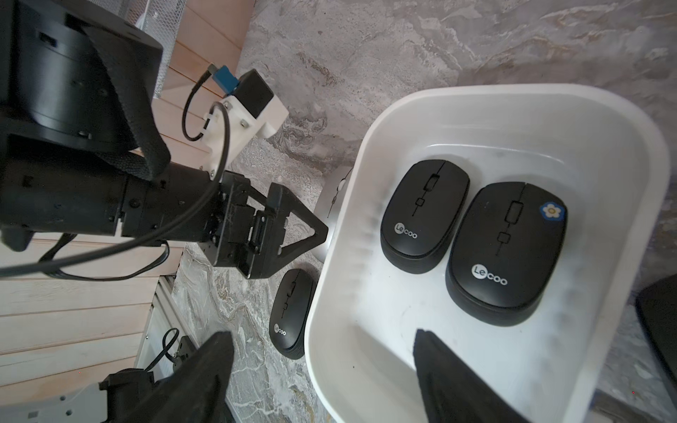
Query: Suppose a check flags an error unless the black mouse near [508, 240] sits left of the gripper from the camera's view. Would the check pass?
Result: no
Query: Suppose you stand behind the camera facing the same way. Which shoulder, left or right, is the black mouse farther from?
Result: left
